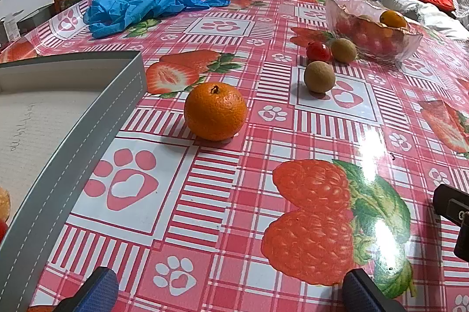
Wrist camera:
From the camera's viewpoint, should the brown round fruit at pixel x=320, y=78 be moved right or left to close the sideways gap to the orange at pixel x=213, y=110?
left
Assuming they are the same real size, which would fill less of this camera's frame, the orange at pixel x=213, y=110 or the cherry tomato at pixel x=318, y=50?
the cherry tomato
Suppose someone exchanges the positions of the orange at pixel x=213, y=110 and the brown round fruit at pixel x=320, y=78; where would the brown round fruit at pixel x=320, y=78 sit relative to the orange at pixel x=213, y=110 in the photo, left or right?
left
